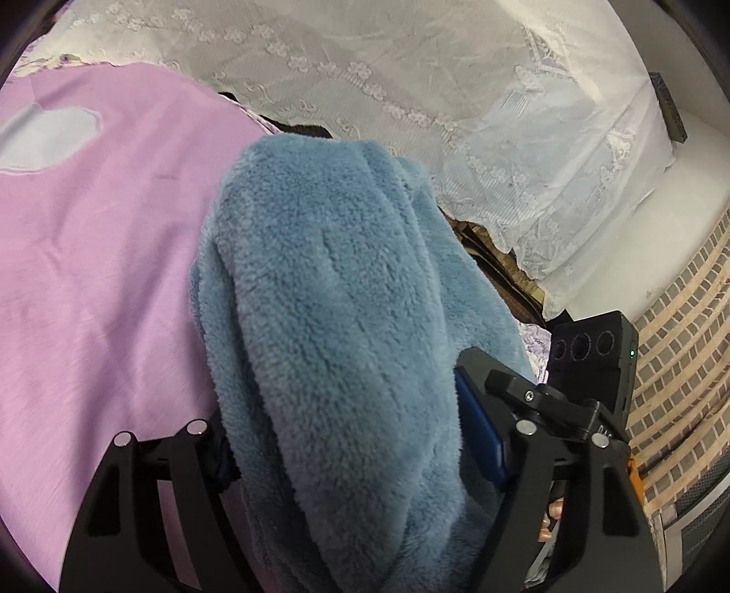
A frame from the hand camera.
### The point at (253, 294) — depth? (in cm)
Around 6.3 cm.

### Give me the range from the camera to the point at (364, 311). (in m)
Around 0.067 m.

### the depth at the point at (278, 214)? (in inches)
Around 2.6 in.

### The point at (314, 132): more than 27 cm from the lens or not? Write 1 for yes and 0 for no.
1

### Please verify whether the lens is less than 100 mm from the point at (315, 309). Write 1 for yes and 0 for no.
1

